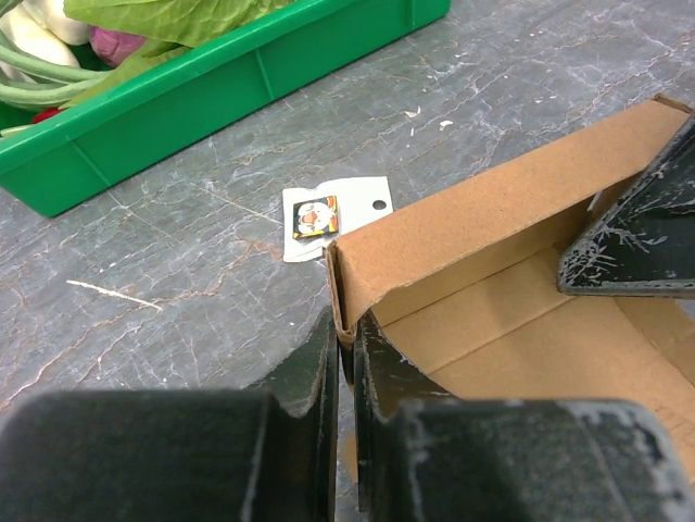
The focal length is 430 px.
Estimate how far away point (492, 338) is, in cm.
18.8
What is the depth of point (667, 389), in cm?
17.6
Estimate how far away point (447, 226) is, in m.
0.12
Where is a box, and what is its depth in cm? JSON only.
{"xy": [61, 162], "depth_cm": 25.1}
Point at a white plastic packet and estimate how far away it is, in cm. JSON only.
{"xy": [321, 212], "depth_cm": 24.3}
